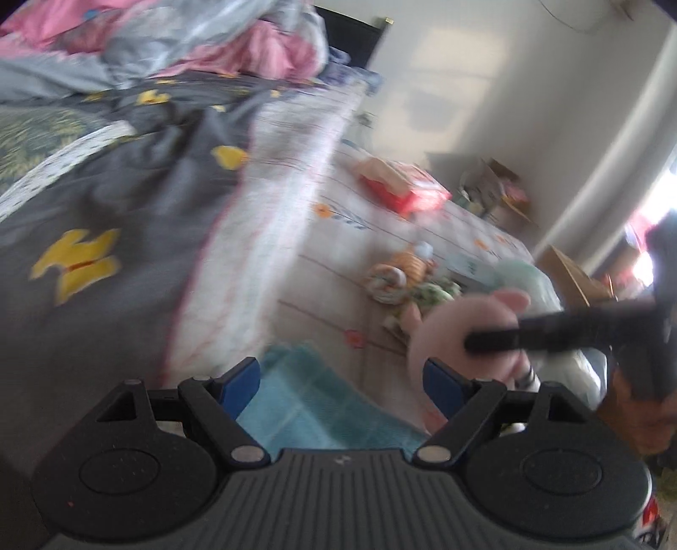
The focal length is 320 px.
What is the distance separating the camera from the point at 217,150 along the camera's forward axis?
0.32 m

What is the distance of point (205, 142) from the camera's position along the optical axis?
0.32 meters

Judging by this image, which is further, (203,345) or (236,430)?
(203,345)

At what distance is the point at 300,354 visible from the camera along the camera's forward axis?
230mm

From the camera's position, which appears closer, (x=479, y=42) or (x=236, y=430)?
(x=236, y=430)

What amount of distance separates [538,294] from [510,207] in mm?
1640

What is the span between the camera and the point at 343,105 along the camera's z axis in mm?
868

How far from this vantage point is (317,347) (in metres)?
0.27

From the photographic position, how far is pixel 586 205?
1.38 m

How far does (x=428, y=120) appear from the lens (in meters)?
1.78

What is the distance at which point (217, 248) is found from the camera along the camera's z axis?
0.20 meters

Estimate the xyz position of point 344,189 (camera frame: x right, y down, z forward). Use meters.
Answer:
(0.004, -0.165, 0.496)

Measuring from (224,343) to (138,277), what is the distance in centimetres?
6.3

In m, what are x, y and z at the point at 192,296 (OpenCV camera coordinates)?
(-0.086, 0.003, 0.169)

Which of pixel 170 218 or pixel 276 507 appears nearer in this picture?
pixel 276 507

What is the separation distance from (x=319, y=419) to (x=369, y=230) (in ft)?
1.01

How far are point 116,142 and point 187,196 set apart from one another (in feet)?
0.62

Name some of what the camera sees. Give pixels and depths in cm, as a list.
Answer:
- teal cloth [313,406]: 19.7 cm
